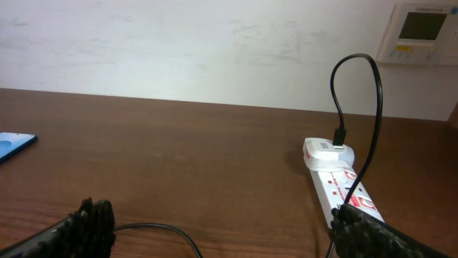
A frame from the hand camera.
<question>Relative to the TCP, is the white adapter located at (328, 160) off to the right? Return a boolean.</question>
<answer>True</answer>
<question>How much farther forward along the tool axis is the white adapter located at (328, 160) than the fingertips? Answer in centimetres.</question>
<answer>22.3</answer>
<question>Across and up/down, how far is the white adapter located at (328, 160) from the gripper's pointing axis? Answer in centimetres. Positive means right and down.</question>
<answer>[14.9, 11.5]</answer>
